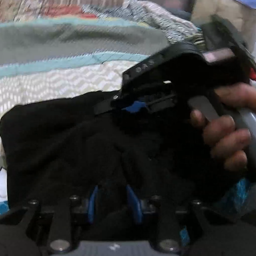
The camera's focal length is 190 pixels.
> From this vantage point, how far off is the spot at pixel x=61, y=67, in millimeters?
430
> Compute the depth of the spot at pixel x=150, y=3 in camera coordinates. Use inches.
41.0
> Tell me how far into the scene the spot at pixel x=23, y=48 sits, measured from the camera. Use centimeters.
49.2
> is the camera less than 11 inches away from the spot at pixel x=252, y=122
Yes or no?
yes
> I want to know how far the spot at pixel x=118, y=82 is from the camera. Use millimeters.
388
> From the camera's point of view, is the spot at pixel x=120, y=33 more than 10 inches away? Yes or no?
yes
